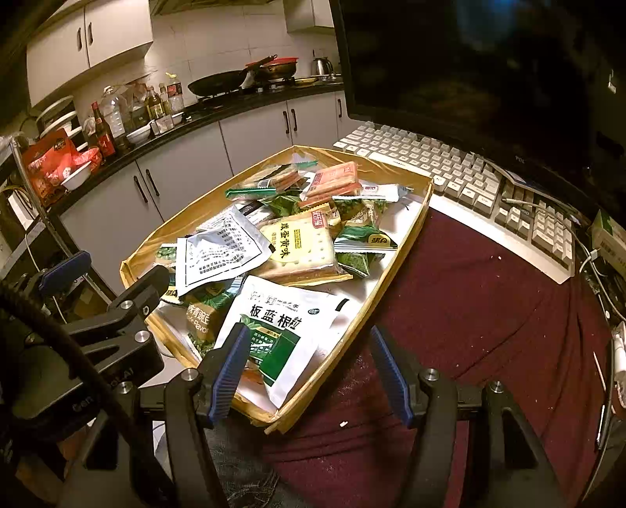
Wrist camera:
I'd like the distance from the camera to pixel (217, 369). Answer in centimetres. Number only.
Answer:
7.8
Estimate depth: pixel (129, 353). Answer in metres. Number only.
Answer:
0.068
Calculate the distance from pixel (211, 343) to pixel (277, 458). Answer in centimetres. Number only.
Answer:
9.0
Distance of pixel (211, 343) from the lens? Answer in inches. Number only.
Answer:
5.9
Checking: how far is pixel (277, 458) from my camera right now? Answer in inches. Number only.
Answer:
4.5
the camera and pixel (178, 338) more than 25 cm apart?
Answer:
Nope.
